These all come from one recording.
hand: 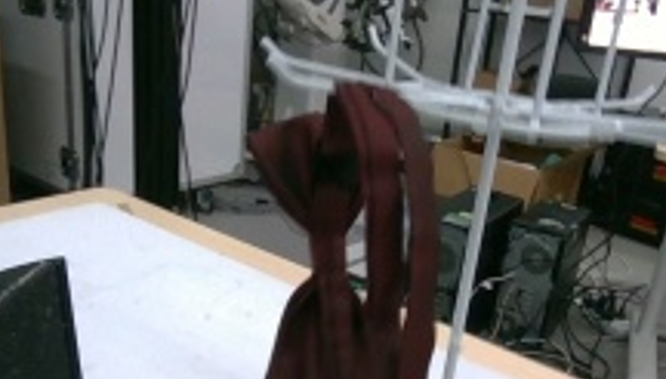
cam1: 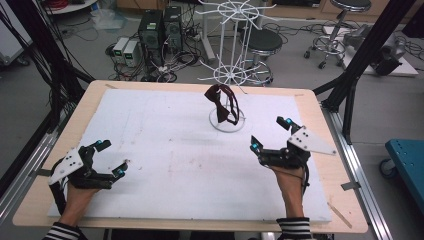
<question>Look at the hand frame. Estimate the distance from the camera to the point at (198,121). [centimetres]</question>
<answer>272 cm from the camera.</answer>
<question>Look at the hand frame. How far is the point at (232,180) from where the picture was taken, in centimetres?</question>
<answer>I'd say 303 cm.</answer>
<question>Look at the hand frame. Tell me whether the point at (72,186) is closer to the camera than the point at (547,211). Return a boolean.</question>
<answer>False</answer>
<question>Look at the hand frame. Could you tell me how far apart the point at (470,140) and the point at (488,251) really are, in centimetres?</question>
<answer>Roughly 133 cm.</answer>
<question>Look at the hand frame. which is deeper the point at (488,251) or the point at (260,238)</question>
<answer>The point at (260,238) lies farther out.</answer>
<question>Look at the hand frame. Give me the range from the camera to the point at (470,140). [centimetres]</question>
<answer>Close to 302 cm.</answer>
